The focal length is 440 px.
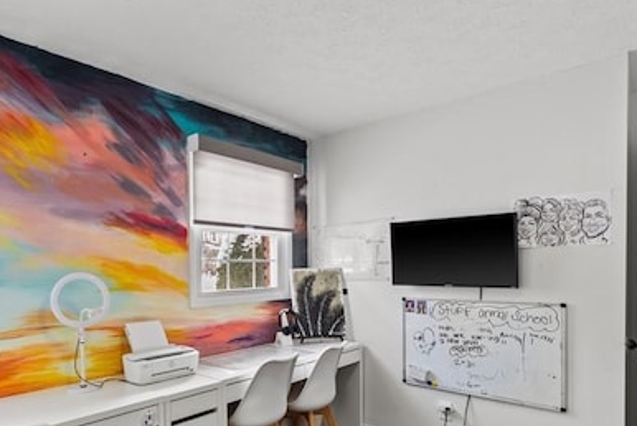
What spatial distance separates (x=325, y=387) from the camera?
8.80ft

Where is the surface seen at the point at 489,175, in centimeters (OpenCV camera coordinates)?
(99, -20, 296)

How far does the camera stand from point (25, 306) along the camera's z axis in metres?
1.80

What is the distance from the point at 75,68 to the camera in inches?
84.3

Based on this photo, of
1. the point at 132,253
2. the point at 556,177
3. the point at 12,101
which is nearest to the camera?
the point at 12,101

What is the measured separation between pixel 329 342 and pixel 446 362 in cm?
82

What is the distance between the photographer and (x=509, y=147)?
2910 millimetres

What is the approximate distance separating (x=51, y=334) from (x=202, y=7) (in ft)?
5.37

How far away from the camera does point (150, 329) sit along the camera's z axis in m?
2.25

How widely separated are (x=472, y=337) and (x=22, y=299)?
258 centimetres

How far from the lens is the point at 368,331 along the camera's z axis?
332 cm

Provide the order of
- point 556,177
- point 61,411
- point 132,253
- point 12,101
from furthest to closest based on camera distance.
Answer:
point 556,177 > point 132,253 > point 12,101 > point 61,411

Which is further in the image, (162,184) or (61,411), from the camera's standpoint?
(162,184)

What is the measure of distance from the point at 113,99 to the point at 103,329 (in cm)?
125

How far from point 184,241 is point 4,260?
1.04m

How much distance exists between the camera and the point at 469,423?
2.88 meters

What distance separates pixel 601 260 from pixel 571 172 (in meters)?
0.49

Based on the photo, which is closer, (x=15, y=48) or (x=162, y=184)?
(x=15, y=48)

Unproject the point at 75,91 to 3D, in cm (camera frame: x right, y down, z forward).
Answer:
(-125, -62, 213)

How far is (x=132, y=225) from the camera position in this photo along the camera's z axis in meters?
2.33

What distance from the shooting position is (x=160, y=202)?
2507mm

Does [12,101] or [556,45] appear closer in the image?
[12,101]

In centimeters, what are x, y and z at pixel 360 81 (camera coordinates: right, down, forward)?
(21, -74, 271)
